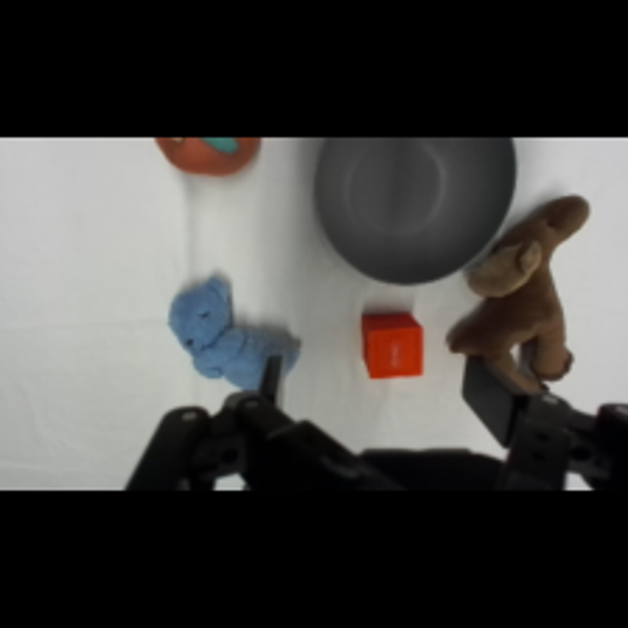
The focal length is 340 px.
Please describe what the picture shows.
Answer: The picture shows a black robotic gripper above a white surface holding a dark grey bowl, a red cube, a blue soft toy, a brown soft toy and a partly visible orange-red object.
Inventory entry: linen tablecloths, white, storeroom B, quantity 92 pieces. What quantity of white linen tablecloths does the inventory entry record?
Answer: The entry records 92 pieces.
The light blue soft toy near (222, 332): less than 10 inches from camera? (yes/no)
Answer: No
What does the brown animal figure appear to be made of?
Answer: It appears to be made of soft plush fabric.
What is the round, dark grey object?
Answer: It is a bowl.
